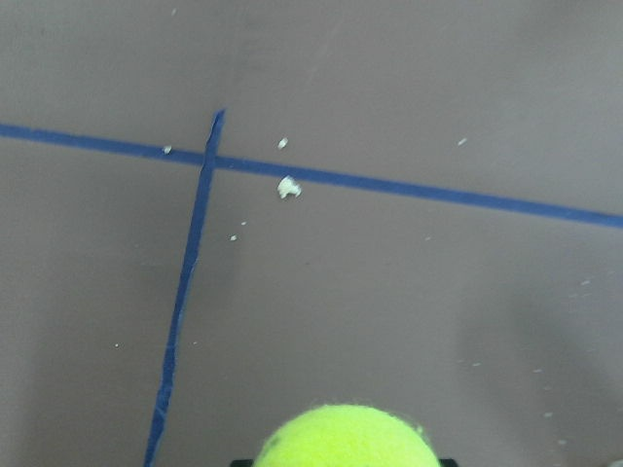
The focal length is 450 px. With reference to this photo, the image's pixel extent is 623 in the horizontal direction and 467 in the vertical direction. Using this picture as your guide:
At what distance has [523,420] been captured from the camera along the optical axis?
1.142 ft

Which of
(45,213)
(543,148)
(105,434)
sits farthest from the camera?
(543,148)

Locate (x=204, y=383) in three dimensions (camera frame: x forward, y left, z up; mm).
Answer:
(340, 80, -112)

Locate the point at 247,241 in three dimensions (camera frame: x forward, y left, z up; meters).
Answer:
(0.358, 0.051, -0.005)

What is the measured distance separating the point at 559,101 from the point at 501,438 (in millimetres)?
283

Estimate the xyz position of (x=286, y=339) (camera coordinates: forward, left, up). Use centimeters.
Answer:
(34.8, 1.9, -8.0)

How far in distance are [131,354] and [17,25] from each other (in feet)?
0.954

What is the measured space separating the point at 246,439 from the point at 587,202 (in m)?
0.334

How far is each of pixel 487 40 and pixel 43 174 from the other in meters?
0.389

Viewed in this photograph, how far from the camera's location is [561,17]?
15.82 inches

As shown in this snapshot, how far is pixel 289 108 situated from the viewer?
0.377 metres

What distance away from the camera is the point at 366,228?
1.198 feet

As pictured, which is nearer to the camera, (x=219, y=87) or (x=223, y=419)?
(x=223, y=419)

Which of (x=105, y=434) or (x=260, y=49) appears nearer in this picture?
(x=105, y=434)

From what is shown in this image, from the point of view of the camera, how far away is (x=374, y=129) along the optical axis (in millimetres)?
378

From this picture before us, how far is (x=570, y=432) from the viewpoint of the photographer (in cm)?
34.8

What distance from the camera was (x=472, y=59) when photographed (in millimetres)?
392

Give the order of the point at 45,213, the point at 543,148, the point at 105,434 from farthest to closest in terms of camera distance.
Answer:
the point at 543,148 > the point at 45,213 > the point at 105,434

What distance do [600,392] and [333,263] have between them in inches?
9.18

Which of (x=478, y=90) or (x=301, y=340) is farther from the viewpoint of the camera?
(x=478, y=90)

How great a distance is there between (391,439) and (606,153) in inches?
14.19

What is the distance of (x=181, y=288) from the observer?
0.350 metres

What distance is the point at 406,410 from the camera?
34.5 centimetres
